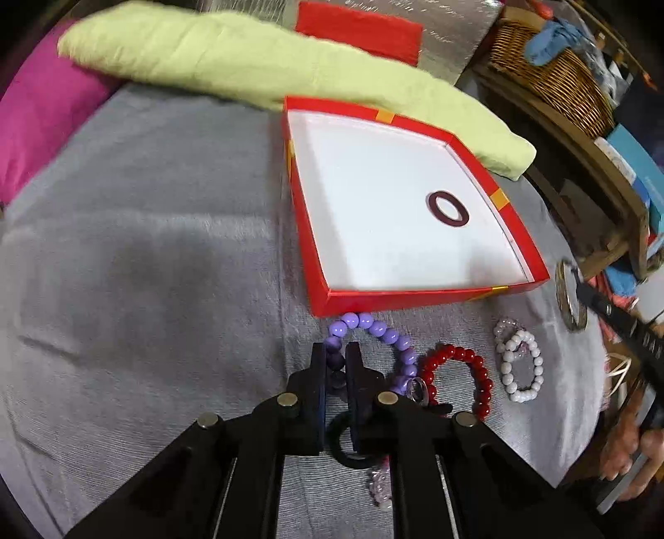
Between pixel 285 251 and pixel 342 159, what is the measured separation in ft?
0.408

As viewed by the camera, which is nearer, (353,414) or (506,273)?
(353,414)

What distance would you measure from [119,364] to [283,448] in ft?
0.333

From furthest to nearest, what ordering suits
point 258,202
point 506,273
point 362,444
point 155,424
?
point 506,273 > point 258,202 > point 155,424 > point 362,444

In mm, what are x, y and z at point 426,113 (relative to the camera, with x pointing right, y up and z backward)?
(152, 273, -320)

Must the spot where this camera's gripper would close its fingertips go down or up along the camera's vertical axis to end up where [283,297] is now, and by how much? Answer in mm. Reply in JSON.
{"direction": "up", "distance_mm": 27}

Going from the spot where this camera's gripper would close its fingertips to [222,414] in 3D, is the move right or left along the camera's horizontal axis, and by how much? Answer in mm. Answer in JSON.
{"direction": "left", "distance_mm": 52}

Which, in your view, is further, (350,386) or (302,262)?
(302,262)

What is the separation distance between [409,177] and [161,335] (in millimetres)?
257

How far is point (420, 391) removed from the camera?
133 millimetres

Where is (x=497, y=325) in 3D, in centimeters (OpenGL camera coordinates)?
(13.8, -3.5, -17.8)

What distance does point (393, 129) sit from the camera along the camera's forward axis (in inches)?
11.70

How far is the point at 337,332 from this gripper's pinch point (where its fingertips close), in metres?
0.011

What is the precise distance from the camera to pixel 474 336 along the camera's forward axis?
0.547 ft

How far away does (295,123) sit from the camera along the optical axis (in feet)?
0.810

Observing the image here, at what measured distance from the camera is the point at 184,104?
0.738 ft

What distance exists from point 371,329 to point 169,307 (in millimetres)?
116

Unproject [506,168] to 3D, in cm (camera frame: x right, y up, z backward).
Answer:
(34.9, 23.1, -38.0)

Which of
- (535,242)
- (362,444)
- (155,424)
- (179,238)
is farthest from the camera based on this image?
(535,242)

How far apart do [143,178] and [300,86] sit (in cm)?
21.4

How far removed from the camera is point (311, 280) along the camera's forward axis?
0.455 feet

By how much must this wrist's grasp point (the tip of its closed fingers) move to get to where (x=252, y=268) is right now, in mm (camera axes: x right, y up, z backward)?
(-47, 44, -18)

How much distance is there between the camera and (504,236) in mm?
249

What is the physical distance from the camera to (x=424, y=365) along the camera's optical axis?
141 millimetres

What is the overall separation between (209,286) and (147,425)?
0.086 m

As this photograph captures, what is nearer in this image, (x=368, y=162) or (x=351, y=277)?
(x=351, y=277)

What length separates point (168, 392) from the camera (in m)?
0.099
